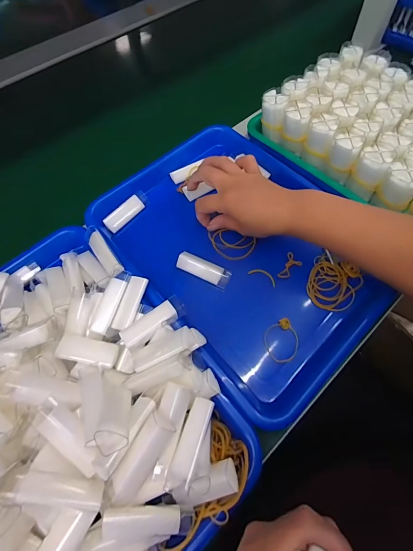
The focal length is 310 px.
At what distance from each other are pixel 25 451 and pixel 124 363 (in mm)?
92

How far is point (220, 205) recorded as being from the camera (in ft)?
1.108

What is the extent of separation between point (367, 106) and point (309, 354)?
30.9 centimetres

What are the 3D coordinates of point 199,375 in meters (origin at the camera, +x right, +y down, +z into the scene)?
(-0.005, 0.085, 0.286)

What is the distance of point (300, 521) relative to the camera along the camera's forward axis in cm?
18.4

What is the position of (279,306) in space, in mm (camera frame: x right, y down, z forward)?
(83, 32, 349)

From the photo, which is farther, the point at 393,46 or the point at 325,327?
the point at 393,46

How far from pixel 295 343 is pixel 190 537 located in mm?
177

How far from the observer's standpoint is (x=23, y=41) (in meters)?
1.251

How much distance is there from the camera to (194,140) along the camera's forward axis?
1.394 ft

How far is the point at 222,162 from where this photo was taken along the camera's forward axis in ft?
1.171

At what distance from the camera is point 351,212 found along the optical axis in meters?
0.279

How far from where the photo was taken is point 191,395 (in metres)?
0.276

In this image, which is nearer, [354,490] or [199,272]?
[199,272]

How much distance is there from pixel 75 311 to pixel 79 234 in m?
0.107

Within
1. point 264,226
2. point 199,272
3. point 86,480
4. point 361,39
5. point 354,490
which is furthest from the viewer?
point 361,39

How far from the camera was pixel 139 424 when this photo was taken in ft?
0.845

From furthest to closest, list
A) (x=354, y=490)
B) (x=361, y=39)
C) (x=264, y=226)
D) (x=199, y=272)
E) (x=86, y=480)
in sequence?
(x=361, y=39) > (x=354, y=490) > (x=199, y=272) > (x=264, y=226) > (x=86, y=480)

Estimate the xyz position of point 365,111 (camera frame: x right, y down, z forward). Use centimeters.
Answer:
(20.1, -20.7, 35.3)

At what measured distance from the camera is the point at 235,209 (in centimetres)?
33.3

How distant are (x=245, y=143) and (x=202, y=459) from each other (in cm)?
37.7

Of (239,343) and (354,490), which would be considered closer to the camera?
(239,343)

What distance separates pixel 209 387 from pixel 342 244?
0.179m
